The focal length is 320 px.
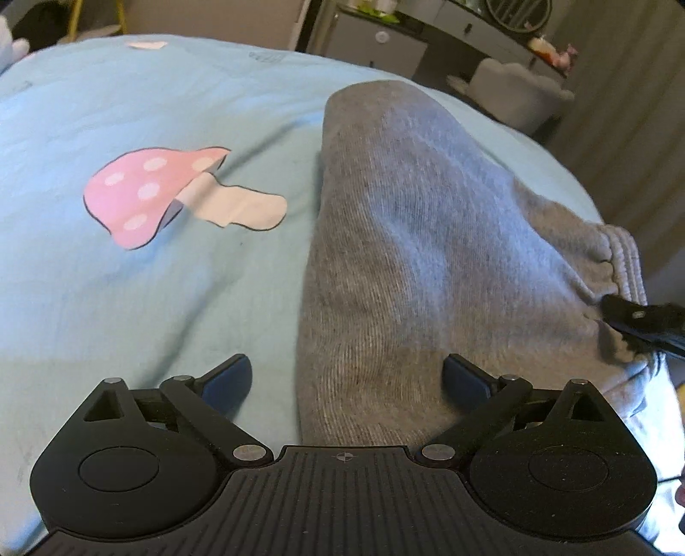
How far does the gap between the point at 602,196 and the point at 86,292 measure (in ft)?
4.775

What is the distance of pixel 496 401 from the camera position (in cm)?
8.1

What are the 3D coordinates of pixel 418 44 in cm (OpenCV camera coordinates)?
(29.8, -98.3, 102.1)

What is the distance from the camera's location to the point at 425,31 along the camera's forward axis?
101.6cm

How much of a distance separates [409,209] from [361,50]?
4.199 ft

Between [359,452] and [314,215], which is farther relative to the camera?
[314,215]

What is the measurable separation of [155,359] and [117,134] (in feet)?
0.657

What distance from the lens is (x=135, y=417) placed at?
0.064 m

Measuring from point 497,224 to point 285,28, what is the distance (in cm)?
163.7

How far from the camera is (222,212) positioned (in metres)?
0.187

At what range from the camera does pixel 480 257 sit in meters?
0.163

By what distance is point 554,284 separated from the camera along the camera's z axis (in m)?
0.184

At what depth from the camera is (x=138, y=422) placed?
0.207ft

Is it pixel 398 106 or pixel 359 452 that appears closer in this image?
pixel 359 452

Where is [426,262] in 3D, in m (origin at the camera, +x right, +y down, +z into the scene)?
(0.038, -0.011, 0.149)

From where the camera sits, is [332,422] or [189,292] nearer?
[332,422]

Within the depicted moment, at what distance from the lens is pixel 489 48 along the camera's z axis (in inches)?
39.52
